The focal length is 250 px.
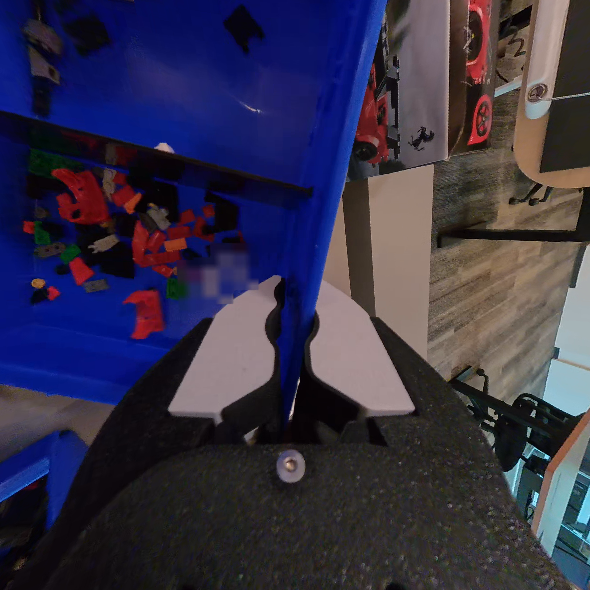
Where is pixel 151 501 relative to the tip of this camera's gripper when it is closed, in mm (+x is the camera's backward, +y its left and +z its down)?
(99, 25, 47)

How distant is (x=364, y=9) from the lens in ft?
0.28

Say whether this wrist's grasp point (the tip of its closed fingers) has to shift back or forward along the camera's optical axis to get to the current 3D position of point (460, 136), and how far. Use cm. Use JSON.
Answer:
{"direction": "forward", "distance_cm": 4.4}

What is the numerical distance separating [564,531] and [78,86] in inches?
258.00

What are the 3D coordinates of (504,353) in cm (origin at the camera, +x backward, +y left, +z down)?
(-267.7, -226.5, 63.3)

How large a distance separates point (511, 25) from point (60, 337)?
2.13 m

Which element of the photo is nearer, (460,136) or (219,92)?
(219,92)

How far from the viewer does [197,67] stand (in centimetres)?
16.1

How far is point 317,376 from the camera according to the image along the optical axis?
0.236 feet

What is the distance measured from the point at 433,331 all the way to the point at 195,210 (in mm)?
2026

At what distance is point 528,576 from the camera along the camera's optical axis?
38 millimetres

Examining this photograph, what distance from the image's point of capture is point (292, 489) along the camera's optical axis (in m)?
0.05

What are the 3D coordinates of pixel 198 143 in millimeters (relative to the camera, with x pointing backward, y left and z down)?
(-170, 66, -104)

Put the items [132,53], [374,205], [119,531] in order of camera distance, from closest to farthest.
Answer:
[119,531]
[132,53]
[374,205]

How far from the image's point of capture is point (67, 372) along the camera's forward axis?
0.16 meters

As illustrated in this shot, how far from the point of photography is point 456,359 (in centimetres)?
214.4

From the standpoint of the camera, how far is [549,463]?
150.6cm

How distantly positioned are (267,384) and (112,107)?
21.0 cm

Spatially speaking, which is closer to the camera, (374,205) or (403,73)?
(403,73)

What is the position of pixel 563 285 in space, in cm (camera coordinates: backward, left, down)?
(-317.6, -344.0, -12.8)

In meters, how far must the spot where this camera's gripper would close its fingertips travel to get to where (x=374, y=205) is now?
0.26

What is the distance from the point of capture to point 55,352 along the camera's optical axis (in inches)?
6.84

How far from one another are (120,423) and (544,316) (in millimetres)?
4370

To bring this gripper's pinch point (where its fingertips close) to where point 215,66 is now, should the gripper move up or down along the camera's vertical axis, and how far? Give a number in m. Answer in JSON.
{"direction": "up", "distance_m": 0.139}

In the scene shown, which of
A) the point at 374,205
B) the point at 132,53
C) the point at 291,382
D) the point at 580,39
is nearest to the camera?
the point at 291,382

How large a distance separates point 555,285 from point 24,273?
4.41 m

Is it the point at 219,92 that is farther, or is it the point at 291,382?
the point at 219,92
